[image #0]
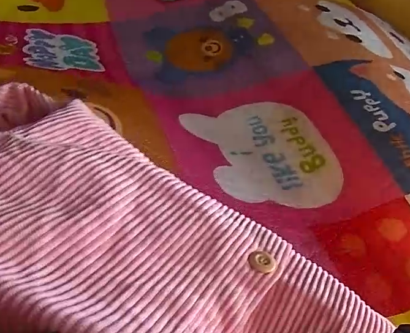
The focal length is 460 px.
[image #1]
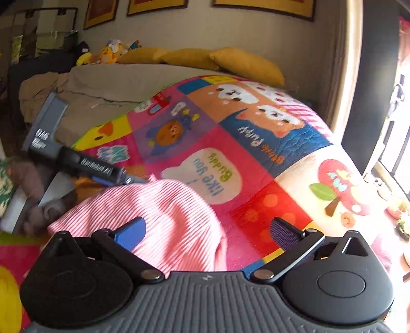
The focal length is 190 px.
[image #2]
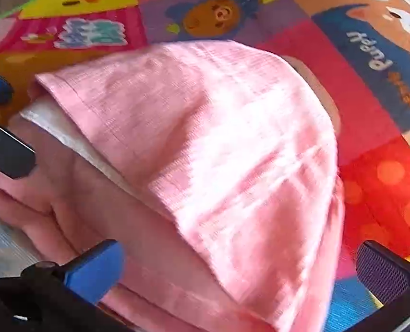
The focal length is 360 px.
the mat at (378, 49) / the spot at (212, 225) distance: 288 mm
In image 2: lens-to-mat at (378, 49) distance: 332 mm
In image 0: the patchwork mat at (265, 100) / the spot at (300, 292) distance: 308 mm
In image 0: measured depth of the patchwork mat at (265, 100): 477 mm
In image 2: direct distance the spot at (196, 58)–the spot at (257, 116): 57 mm
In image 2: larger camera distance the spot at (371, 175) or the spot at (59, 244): The spot at (371, 175)
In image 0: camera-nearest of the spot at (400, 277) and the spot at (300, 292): The spot at (300, 292)
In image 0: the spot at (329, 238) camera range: 353 mm
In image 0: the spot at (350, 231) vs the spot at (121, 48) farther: The spot at (121, 48)
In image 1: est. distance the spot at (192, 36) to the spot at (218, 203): 1270 mm
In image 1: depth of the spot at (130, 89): 1211 mm
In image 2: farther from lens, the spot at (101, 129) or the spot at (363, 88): The spot at (363, 88)
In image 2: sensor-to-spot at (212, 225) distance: 161 mm
